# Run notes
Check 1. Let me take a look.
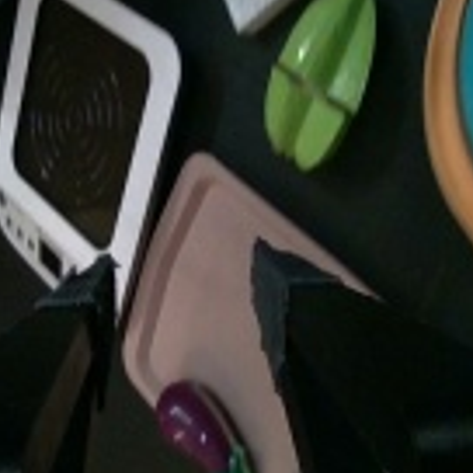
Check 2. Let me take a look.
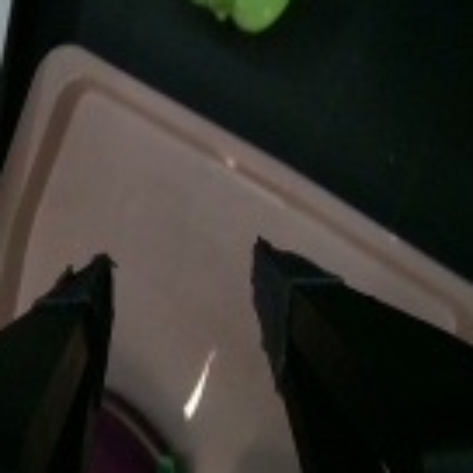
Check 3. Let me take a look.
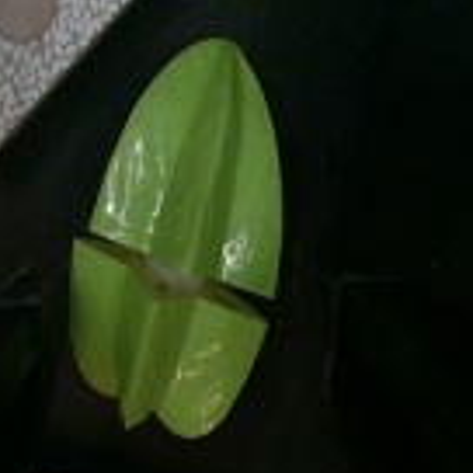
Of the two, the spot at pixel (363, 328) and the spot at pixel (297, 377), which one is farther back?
spot at pixel (297, 377)
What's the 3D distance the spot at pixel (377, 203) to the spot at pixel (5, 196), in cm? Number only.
12.3
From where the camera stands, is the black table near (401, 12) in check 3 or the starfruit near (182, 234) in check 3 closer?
starfruit
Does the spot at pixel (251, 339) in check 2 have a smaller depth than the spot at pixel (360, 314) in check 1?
No
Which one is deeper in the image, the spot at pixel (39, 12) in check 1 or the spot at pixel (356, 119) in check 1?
spot at pixel (39, 12) in check 1
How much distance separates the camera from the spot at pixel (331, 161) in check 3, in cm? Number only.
18.5
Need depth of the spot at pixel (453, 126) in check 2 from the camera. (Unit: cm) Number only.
23.9
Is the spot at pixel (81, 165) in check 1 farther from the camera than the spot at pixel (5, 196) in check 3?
Yes
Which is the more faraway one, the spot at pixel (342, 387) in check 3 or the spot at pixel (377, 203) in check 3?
spot at pixel (377, 203) in check 3
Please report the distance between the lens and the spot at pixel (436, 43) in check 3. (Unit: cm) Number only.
18.5
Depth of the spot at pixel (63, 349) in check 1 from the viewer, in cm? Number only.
9.3
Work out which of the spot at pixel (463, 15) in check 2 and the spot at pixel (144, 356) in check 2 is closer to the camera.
spot at pixel (463, 15) in check 2
